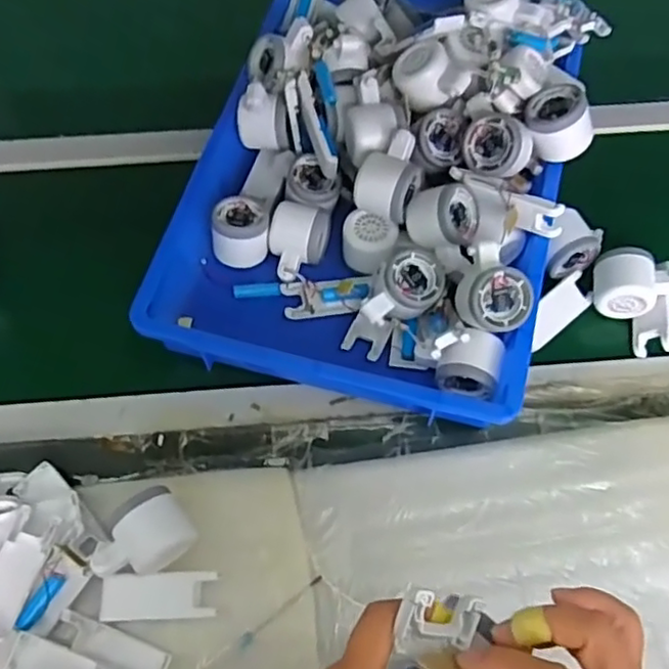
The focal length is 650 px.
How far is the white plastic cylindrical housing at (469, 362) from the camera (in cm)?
61.6
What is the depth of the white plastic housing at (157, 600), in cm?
55.7
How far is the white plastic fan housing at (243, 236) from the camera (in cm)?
68.7
